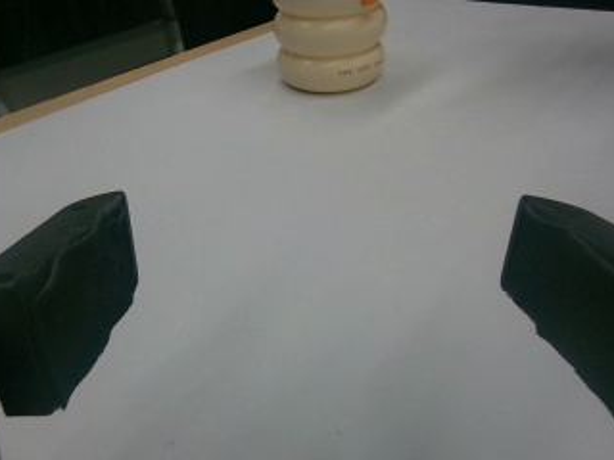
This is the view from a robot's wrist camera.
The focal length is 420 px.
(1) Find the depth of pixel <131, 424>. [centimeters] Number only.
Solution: 15.8
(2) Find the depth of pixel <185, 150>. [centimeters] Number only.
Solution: 32.5
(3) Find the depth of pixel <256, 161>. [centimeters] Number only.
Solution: 30.5
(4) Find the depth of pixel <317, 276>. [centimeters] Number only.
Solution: 21.4
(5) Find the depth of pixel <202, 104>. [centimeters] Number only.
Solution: 39.5
